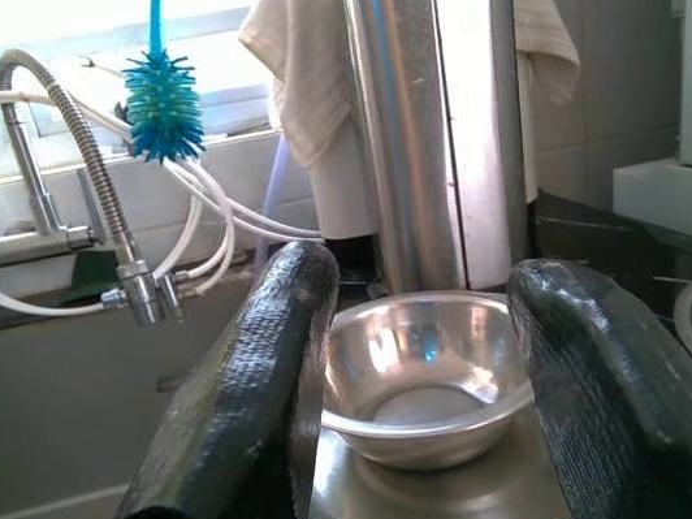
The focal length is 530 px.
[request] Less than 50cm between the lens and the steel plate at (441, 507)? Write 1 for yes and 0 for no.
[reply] 1
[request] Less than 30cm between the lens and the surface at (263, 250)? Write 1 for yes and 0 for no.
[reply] 0
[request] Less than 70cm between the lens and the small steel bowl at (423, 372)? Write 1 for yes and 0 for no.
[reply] 1
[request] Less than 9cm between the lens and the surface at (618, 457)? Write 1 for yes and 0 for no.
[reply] 1
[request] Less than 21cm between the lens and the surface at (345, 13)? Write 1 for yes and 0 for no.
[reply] 0
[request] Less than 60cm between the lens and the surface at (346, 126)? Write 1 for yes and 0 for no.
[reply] 1
